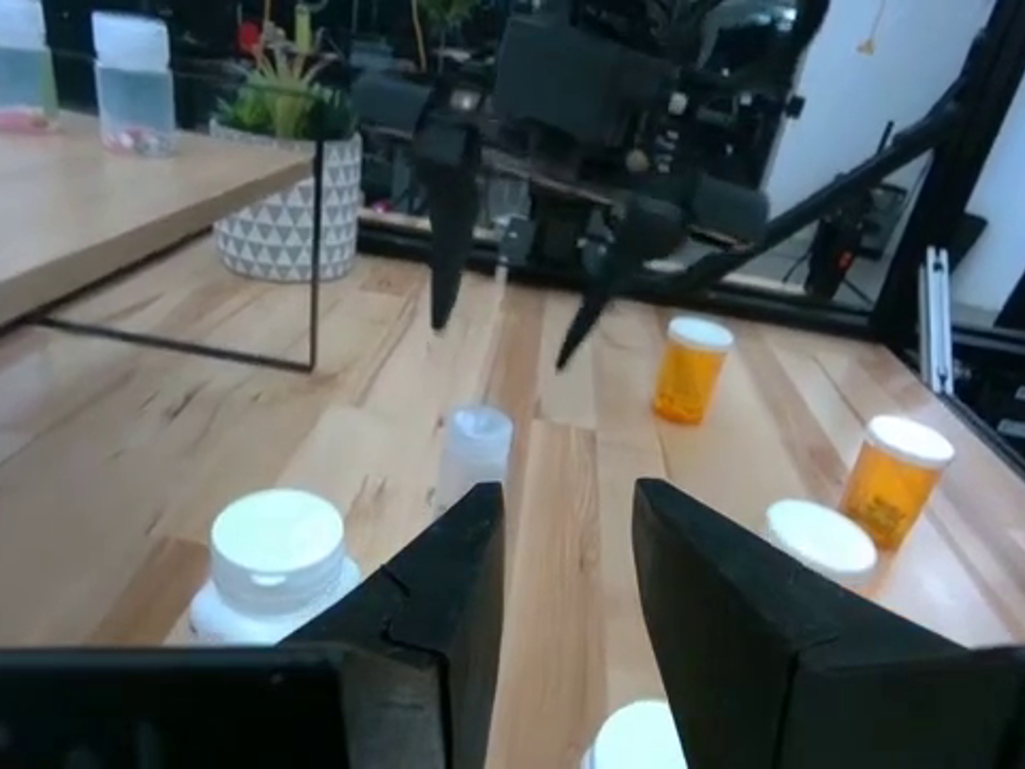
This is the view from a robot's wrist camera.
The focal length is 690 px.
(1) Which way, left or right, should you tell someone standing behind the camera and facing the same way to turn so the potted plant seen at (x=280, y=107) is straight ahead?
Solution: Left
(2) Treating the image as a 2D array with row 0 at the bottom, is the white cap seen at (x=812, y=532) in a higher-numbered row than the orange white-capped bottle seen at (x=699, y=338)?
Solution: No
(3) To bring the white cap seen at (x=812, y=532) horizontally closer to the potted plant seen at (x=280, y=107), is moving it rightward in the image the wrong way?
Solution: Yes
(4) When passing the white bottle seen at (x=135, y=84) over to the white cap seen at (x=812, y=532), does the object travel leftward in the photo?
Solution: No
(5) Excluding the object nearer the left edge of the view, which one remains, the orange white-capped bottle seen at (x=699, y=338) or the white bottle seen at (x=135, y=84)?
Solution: The orange white-capped bottle
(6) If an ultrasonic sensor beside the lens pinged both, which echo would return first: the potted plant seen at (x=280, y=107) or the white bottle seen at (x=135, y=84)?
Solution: The white bottle
